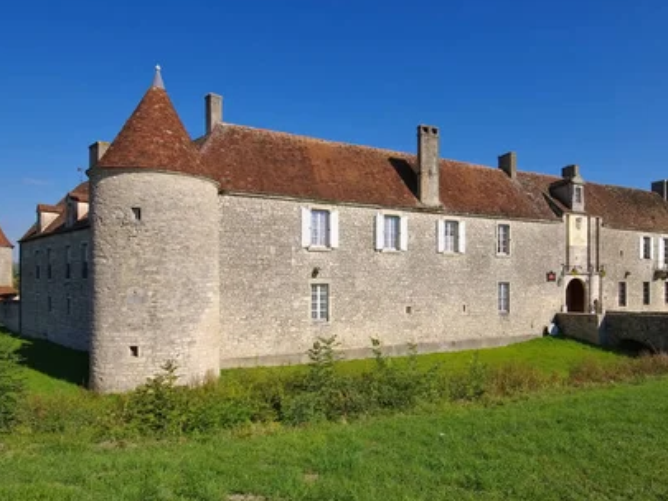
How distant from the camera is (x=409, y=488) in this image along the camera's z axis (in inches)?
212

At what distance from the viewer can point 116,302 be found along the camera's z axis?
570 inches

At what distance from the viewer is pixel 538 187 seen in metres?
25.0

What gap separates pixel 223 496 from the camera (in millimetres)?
5499

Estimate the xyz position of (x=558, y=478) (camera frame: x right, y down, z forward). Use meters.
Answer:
(2.32, 2.37, 5.43)

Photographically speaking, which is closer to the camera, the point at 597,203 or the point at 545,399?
the point at 545,399

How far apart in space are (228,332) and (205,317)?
1736 mm

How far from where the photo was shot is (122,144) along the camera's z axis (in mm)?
14885

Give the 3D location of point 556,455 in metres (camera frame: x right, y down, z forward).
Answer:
(2.60, 2.40, 6.12)

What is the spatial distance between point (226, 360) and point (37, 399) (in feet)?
19.4

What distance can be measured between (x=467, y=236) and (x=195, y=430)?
577 inches

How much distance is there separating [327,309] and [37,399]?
352 inches

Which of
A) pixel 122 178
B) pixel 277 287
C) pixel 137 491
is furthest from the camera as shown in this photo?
pixel 277 287

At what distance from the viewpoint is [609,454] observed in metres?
6.06

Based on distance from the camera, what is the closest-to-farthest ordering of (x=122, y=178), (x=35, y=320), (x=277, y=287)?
(x=122, y=178)
(x=277, y=287)
(x=35, y=320)

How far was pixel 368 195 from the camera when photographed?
19267 mm

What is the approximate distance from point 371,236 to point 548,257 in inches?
354

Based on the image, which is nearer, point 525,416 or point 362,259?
point 525,416

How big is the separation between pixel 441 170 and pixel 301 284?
847 centimetres

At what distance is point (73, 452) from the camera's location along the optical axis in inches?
300

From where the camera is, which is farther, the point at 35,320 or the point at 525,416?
the point at 35,320

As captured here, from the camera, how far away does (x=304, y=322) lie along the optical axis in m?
17.9

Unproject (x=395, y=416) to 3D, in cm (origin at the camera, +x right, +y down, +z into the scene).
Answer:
(102, 274, 897)
